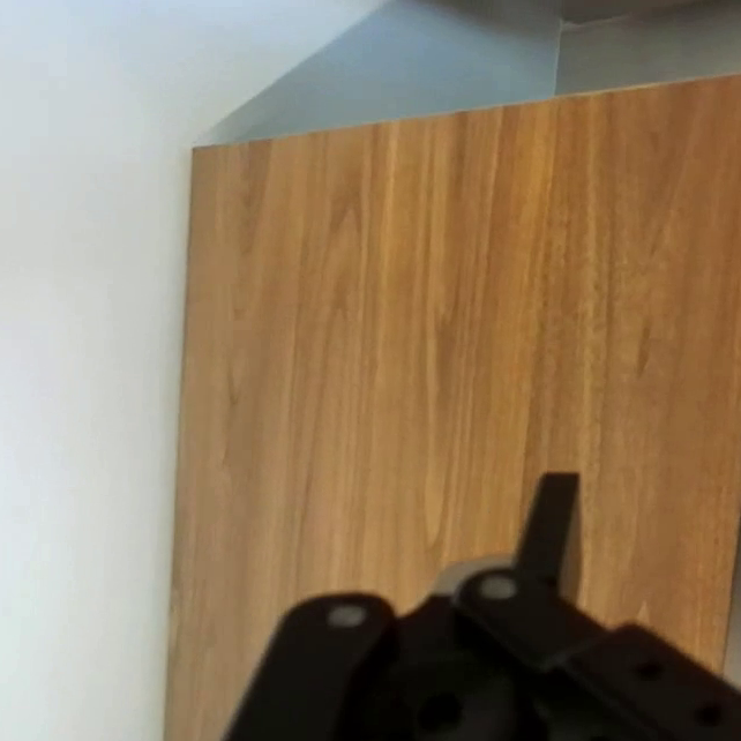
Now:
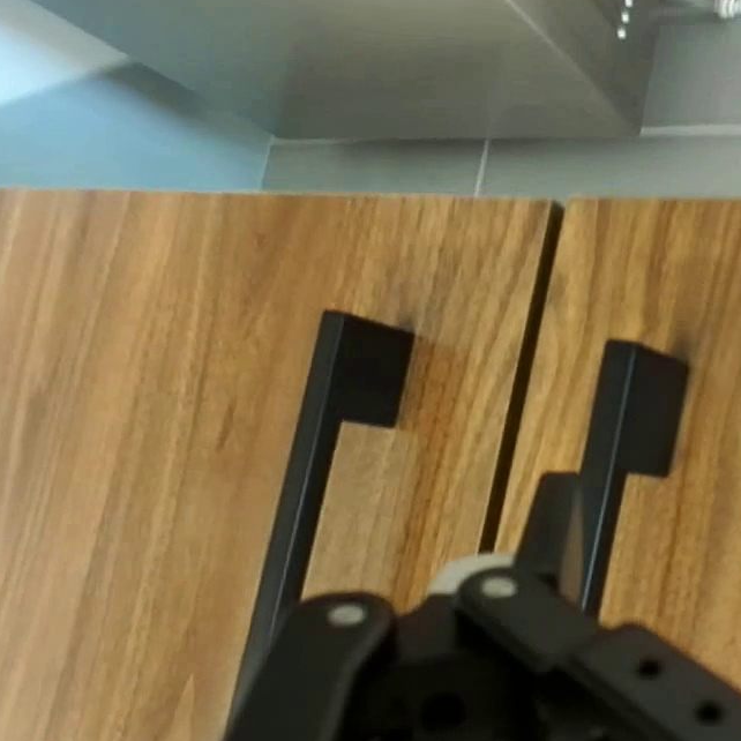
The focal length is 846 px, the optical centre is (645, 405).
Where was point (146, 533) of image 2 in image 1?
[573, 460]
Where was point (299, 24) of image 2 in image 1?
out of view
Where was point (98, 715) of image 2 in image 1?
hidden
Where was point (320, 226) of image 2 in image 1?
[725, 114]
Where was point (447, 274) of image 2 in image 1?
out of view
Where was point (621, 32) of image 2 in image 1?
out of view
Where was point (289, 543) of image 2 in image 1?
out of view
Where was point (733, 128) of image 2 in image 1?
out of view
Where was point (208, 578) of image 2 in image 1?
[646, 506]
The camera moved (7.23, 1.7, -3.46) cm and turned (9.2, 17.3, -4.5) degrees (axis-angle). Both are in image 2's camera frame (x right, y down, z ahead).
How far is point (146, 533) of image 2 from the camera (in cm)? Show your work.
In image 1: (573, 460)
Lens distortion: small
Without the rotation = (573, 460) rotated by (-9.2, -17.3, 4.5) degrees = (284, 593)
Shift in x = 284 - 146 = 138 px
Pixels from centre = 284 - 645 = -361 px
Depth = (focal length * move right - pixels from centre * move ahead) / shift = (846 * 7.23 - (-361) * (-3.46)) / 138 = (6116.58 - 1249.06) / 138 = 4867.52 / 138 = 35.3 cm
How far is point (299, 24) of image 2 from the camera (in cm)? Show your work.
In image 1: out of view, so can't triangulate
Estimated depth ~ 60.6 cm
